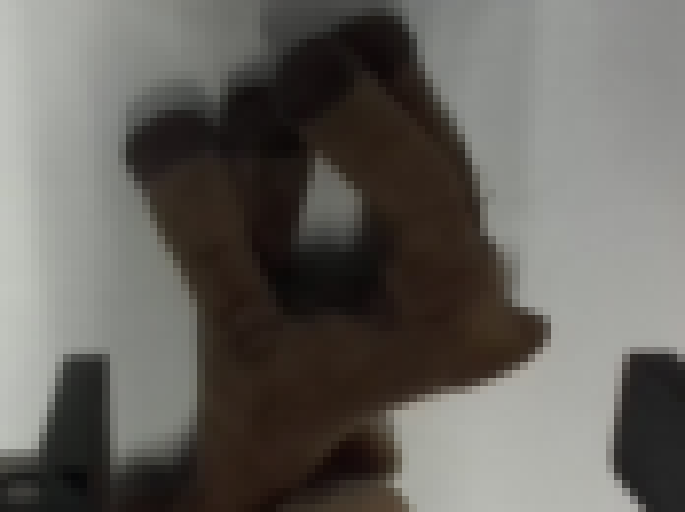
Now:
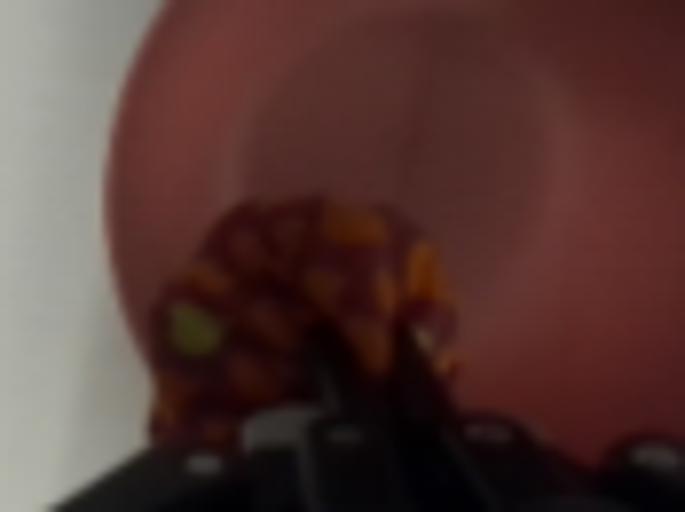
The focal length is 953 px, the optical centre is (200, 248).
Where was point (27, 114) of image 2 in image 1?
[623, 245]
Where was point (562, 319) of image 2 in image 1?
out of view
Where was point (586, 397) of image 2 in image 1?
out of view
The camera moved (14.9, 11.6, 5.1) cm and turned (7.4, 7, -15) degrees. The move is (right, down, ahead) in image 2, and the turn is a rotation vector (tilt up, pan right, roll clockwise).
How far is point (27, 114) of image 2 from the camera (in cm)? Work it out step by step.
Same point in image 1: (623, 245)
Lens distortion: small
Corrected for the turn = (623, 245) rotated by (-7.4, -7, 15) degrees = (468, 457)
Parallax in x = 468 − 27 = 441 px
Pixels from centre = 468 − 200 = 268 px
Depth = (focal length × move right − pixels from centre × move ahead) / parallax = (953 × 14.9 − 268 × 5.1) / 441 = (14199.7 − 1366.8) / 441 = 12832.9 / 441 = 29.1 cm
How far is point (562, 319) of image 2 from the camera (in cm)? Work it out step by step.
Same point in image 1: out of view, so can't triangulate
Depth by eye ≈ 28.9 cm
